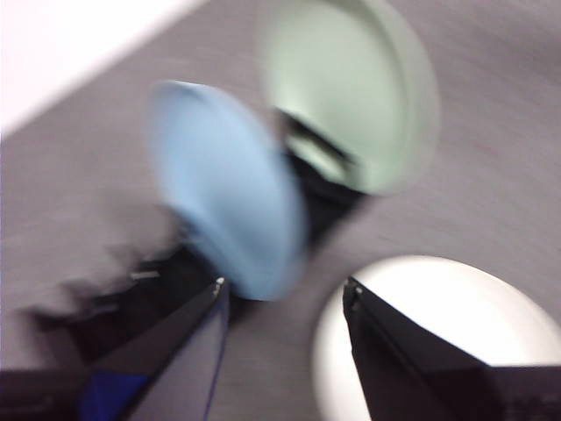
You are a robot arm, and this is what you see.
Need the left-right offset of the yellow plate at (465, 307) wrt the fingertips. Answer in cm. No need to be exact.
17 centimetres to the right.

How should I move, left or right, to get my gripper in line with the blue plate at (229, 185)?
Left.

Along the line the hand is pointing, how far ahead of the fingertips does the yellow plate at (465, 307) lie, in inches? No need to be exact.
About 8 inches.

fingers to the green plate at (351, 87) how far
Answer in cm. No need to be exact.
About 33 centimetres.

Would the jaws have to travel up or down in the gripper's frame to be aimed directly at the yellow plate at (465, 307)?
Down.

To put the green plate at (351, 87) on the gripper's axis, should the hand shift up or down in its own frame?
Up.

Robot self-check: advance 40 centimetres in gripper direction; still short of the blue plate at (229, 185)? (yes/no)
No.

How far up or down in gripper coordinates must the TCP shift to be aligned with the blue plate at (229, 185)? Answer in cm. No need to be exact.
5 centimetres down.

